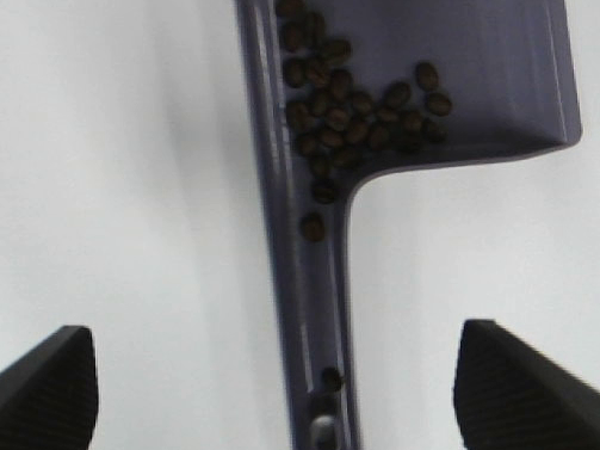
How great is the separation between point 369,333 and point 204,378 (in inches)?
3.02

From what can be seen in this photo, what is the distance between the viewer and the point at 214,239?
24.4 cm

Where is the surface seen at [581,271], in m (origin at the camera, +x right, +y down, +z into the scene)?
(0.119, 0.020, 0.258)

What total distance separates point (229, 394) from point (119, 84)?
144 millimetres

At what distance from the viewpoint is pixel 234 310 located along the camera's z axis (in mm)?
255

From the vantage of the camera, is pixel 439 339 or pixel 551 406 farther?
pixel 439 339

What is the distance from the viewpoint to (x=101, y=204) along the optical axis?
23.7 centimetres

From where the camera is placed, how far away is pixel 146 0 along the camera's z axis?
0.21m

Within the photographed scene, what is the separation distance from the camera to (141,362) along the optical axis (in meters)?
0.26

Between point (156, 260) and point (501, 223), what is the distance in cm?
14.4

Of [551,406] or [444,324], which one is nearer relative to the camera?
[551,406]

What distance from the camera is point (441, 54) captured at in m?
0.22

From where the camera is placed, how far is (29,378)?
0.09m

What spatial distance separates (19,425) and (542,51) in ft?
0.69

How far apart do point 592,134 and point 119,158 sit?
0.19 m

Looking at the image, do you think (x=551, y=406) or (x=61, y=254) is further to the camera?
(x=61, y=254)

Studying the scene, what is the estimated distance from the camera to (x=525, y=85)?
225 millimetres

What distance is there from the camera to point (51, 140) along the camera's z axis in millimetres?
226

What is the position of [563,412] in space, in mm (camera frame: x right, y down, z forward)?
(37, 27, 87)

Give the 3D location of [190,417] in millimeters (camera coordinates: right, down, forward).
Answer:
(-51, 88, 272)

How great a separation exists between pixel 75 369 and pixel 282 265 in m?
0.13
